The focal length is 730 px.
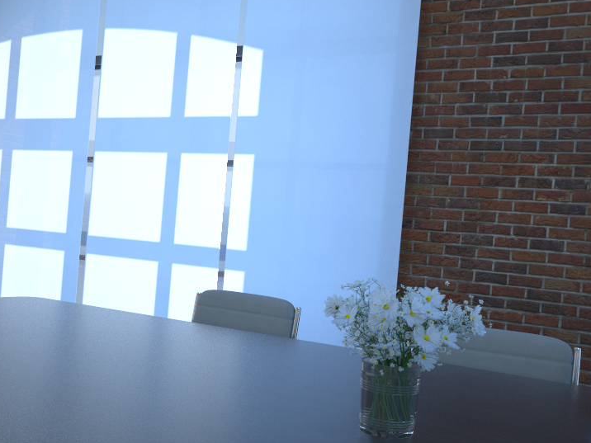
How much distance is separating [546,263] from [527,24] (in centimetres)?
130

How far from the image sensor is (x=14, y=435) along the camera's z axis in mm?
1217

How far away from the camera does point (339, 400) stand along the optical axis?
168 centimetres

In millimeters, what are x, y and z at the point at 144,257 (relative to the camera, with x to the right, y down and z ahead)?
(-1061, 255, 5139)

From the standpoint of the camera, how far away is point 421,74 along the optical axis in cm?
426

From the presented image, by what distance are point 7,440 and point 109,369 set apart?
25.1 inches

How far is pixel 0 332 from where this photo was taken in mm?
2251

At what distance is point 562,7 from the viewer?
12.7 feet

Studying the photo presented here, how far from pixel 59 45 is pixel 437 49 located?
9.98ft

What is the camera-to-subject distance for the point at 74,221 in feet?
18.1

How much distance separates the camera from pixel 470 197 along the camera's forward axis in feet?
13.3

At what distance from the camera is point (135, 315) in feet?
9.69

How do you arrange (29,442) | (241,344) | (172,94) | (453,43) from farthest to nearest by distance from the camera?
(172,94)
(453,43)
(241,344)
(29,442)

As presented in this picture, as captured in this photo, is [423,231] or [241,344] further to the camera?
[423,231]

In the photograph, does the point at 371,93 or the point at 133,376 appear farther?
the point at 371,93

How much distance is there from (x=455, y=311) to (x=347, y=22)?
323cm

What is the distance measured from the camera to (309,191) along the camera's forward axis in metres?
4.50

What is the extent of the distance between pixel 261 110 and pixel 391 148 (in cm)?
95

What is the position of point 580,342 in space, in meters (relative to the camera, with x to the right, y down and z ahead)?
(1.47, 0.62, 3.72)

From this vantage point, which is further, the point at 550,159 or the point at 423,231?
the point at 423,231

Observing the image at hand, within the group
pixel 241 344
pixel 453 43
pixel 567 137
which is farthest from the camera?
pixel 453 43

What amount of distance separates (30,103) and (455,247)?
3.62 meters

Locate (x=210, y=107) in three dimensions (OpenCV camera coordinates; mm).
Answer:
(-570, -760, 4925)
